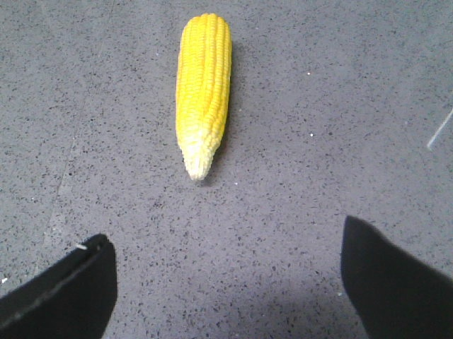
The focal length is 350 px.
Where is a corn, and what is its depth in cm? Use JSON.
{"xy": [205, 54], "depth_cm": 31.9}
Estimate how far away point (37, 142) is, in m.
0.321
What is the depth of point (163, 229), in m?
0.274
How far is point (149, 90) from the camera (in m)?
0.357
